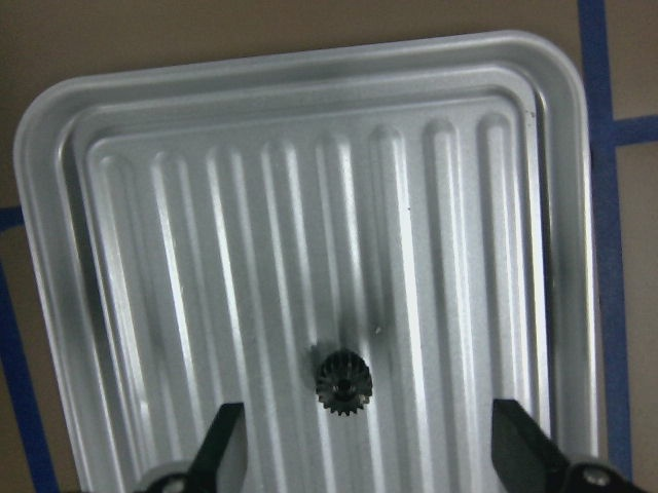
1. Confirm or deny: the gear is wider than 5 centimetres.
no
